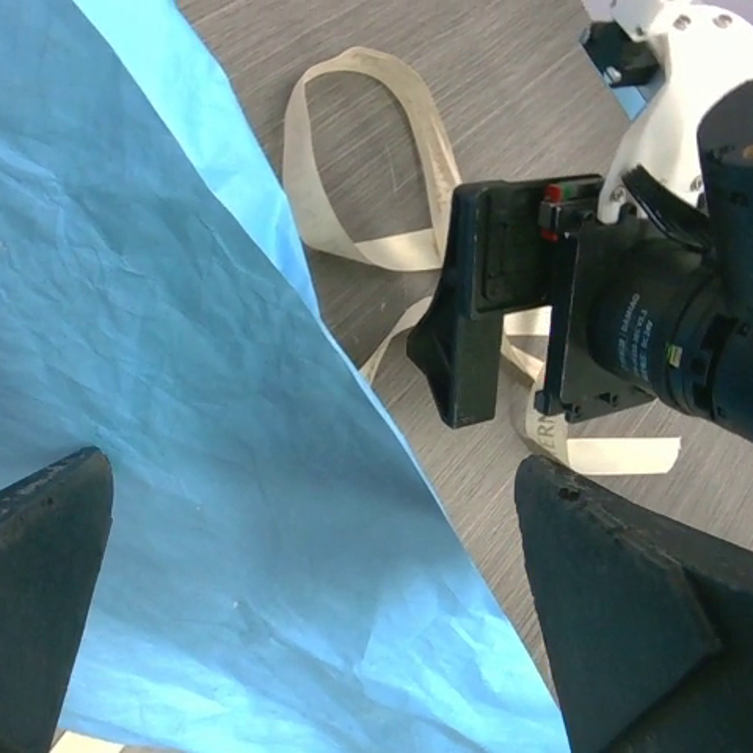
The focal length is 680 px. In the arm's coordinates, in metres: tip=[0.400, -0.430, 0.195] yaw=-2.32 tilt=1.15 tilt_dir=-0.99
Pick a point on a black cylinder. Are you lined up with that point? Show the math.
Black cylinder: pixel (661, 338)
Where the gripper would land if lowered straight down: (136, 494)
Error right in the picture ≈ 0.135 m
Error up in the picture ≈ 0.048 m
Picture right, in the arm's axes = (cos(yaw), sin(yaw)) = (cos(-2.32), sin(-2.32)) = (-0.681, -0.732)
Picture up, in the arm's axes = (-sin(yaw), cos(yaw)) = (0.732, -0.681)
Move = error right × picture right + error up × picture up = 0.135 × (-0.681, -0.732) + 0.048 × (0.732, -0.681) = (-0.057, -0.132) m
Goal = tip + move = (0.400, -0.430) + (-0.057, -0.132) = (0.343, -0.562) m
Length of the move = √((-0.057)² + (-0.132)²) = 0.144 m
Lined up (within 0.02 m)? 0.144 ≥ 0.02, so no
